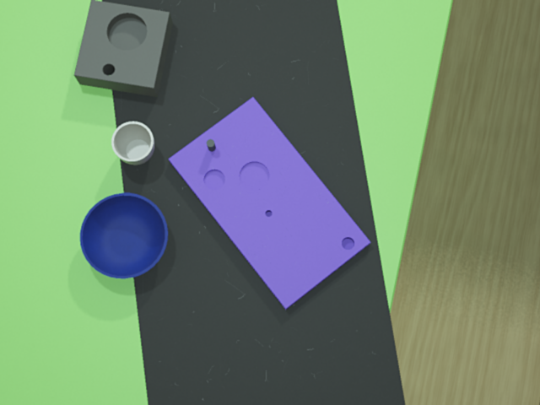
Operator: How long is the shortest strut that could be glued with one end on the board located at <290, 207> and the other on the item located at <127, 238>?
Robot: 4.6 cm
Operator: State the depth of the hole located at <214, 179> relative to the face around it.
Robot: 0.4 cm
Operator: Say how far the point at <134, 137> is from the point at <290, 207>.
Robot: 19.9 cm
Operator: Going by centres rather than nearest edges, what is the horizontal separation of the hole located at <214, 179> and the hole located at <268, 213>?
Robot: 7.4 cm
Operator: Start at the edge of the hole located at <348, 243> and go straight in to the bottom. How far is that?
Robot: 1.0 cm
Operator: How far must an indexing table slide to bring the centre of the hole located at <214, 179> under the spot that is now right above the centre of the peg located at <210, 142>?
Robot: 3.8 cm
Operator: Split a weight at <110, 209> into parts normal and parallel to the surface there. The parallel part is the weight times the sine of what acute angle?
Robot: 51°
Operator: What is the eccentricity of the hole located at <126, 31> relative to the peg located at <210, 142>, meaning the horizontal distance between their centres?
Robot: 16.6 cm
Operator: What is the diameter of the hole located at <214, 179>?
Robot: 2.4 cm
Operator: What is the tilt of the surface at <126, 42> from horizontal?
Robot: 0°
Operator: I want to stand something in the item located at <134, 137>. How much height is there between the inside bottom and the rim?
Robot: 3.8 cm
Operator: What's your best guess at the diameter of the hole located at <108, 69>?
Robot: 1.4 cm
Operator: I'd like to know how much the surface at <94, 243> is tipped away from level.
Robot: 48°
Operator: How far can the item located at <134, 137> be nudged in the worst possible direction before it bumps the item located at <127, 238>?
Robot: 3.4 cm
